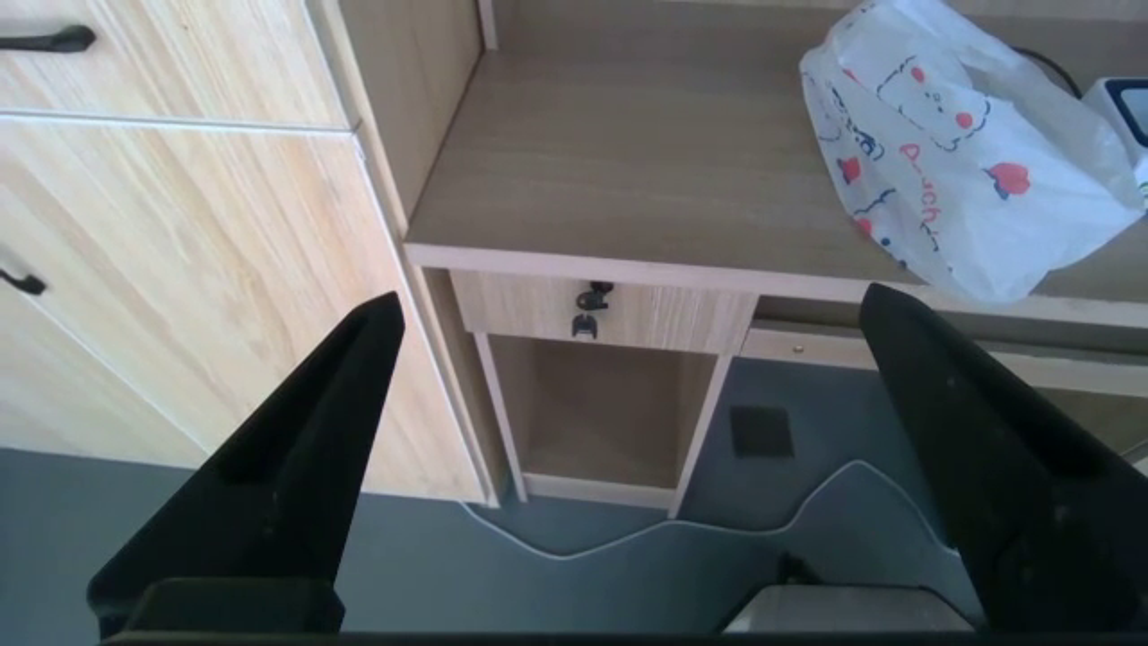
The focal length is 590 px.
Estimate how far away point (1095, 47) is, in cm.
61.2
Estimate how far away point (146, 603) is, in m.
0.065
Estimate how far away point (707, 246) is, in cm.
45.0
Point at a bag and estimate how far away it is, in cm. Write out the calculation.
Position in the image: (969, 153)
Opposite edges: (819, 46), (1085, 256)
Span in the image = sqrt((1085 - 819)^2 + (256 - 46)^2) = 339 px
True span: about 22.4 cm
Depth = focal length * true span / span in the image = 590 * 22.4 / 339 = 39.0 cm
